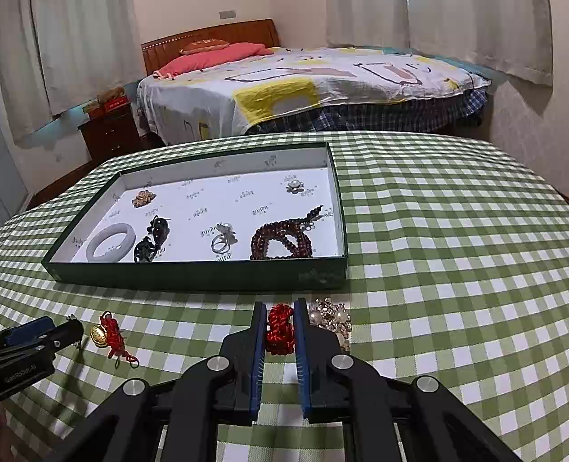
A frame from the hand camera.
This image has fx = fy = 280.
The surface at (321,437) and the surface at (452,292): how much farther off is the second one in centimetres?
6.4cm

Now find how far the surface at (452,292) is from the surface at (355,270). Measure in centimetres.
8.4cm

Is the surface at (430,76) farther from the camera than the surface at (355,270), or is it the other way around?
The surface at (430,76)

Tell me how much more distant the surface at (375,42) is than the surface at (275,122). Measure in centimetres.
88.2cm

